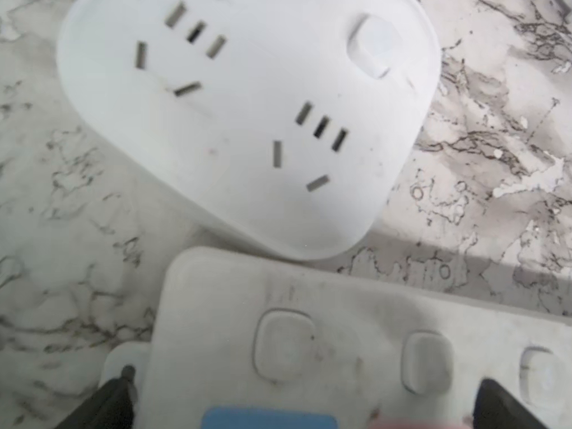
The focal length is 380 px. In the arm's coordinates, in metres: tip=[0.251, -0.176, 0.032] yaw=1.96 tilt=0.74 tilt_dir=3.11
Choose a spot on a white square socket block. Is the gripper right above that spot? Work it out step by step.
White square socket block: pixel (247, 75)
Going straight down, the gripper lands at: (296, 397)
Gap right in the image ≈ -0.015 m
Gap up in the image ≈ 0.079 m
Image right, in the arm's axes = (cos(yaw), sin(yaw)) = (cos(1.96), sin(1.96)) = (-0.379, 0.925)
Image up, in the arm's axes = (-sin(yaw), cos(yaw)) = (-0.925, -0.379)
Move = gap right × image right + gap up × image up = -0.015 × (-0.379, 0.925) + 0.079 × (-0.925, -0.379) = (-0.067, -0.044) m
Goal = tip + move = (0.251, -0.176) + (-0.067, -0.044) = (0.184, -0.220) m
Length of the move = √((-0.067)² + (-0.044)²) = 0.080 m
Lined up (within 0.02 m)? 0.080 ≥ 0.02, so no
